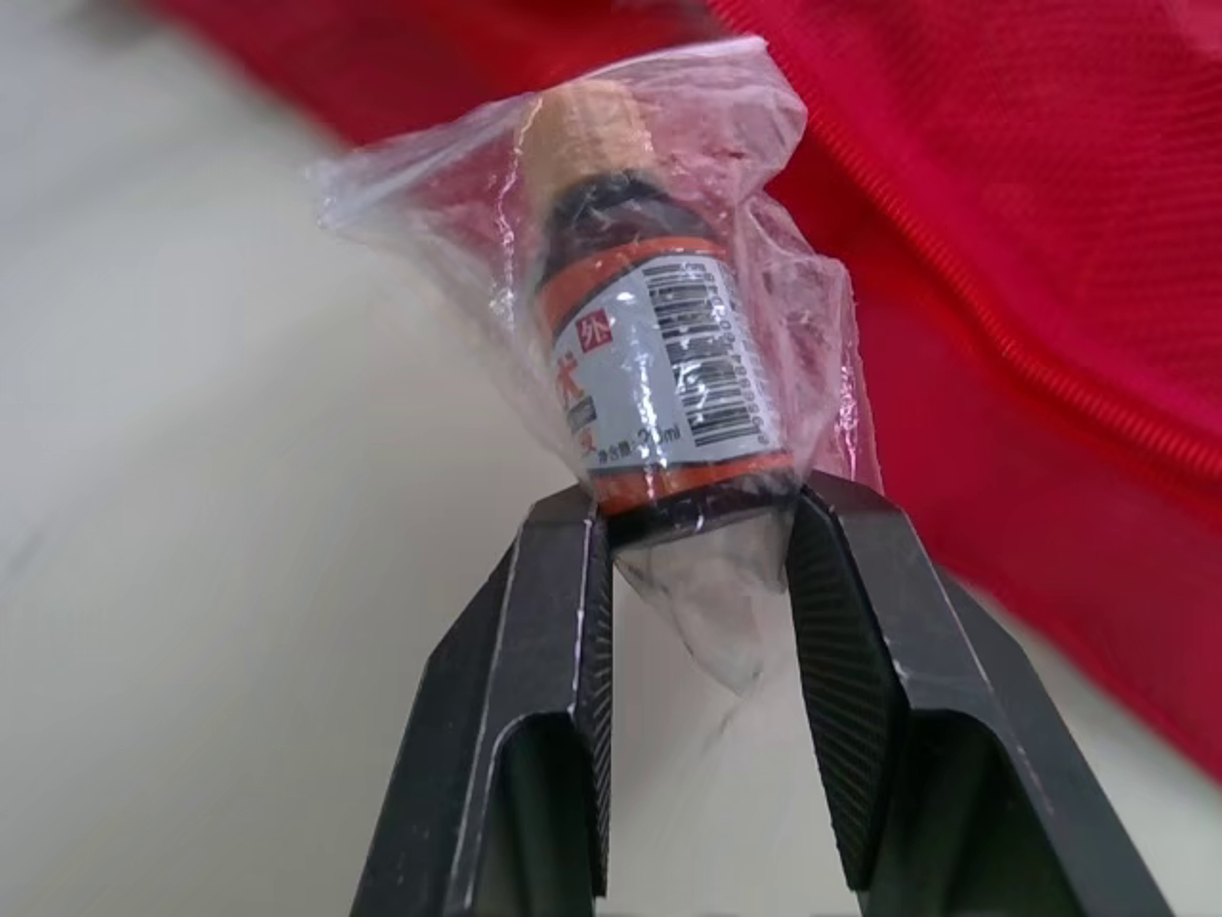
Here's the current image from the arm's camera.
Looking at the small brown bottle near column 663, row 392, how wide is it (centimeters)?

approx. 2.3 cm

